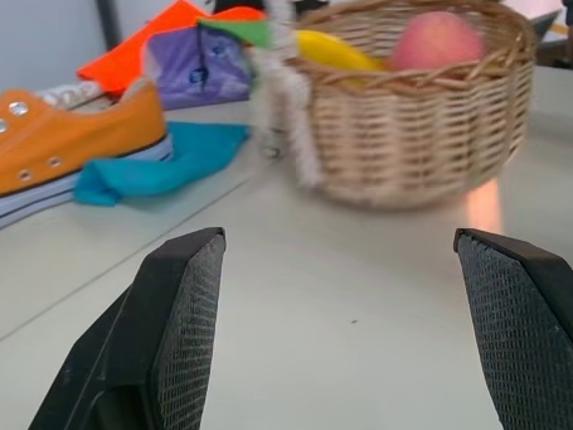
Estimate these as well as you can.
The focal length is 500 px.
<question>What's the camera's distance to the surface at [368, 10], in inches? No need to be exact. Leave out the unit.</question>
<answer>17</answer>
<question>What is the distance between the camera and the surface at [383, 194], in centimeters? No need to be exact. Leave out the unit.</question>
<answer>34</answer>
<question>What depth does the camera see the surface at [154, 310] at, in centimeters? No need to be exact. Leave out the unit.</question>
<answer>7</answer>
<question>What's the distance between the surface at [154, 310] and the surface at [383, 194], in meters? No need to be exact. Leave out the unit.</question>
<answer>0.29</answer>
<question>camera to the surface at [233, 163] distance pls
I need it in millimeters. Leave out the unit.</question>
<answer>460</answer>
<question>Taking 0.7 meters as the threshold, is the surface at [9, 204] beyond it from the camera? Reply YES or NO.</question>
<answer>NO.</answer>
